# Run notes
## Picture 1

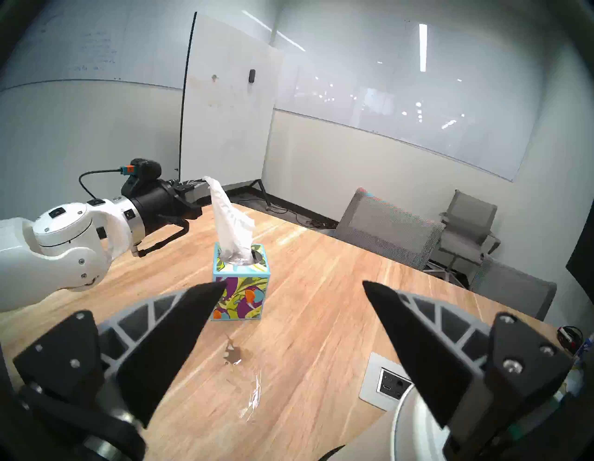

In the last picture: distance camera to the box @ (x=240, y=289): 0.44 m.
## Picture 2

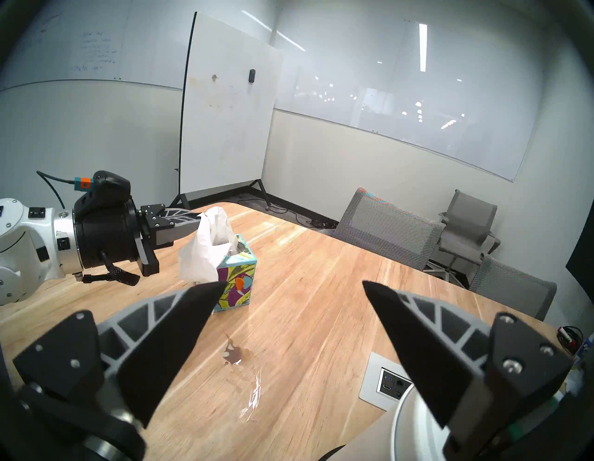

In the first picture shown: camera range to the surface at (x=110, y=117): 1.41 m.
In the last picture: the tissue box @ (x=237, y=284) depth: 0.47 m.
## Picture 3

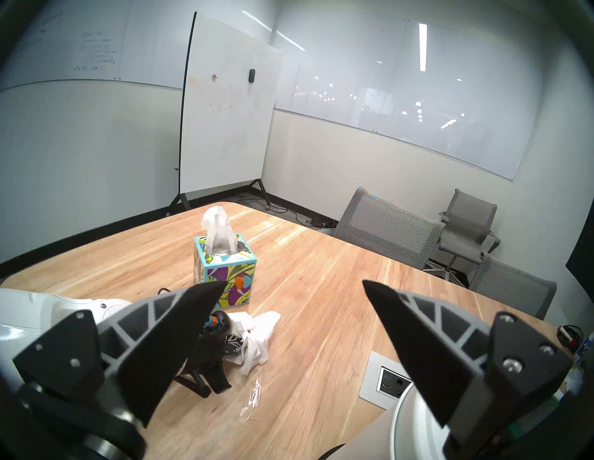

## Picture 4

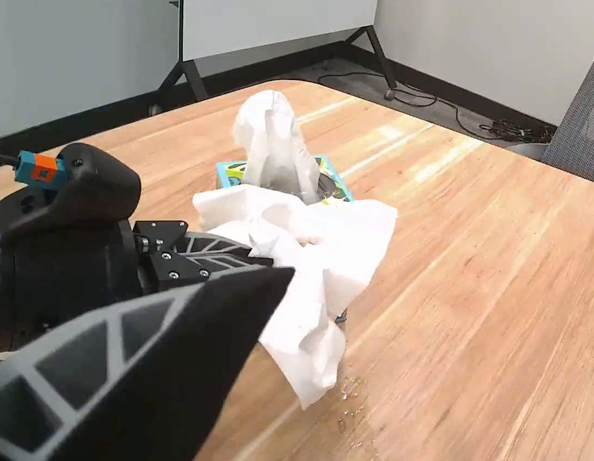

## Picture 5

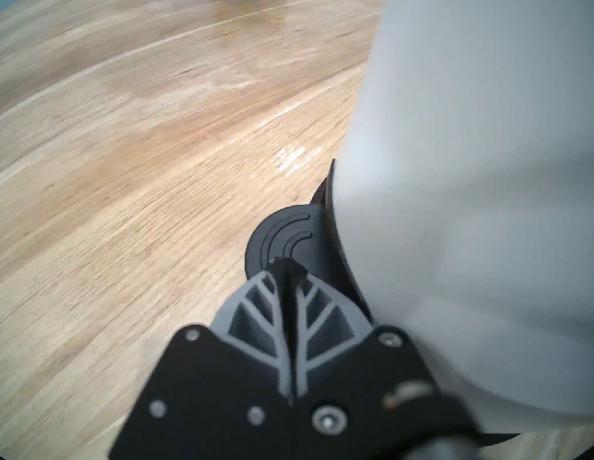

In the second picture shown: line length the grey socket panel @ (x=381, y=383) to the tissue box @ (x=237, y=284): 0.36 m.
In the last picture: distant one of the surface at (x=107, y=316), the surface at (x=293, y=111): The surface at (x=293, y=111).
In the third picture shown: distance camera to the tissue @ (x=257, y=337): 0.42 m.
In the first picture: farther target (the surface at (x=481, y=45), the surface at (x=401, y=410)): The surface at (x=481, y=45).
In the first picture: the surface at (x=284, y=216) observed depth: 2.77 m.
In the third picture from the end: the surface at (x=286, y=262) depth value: 0.71 m.
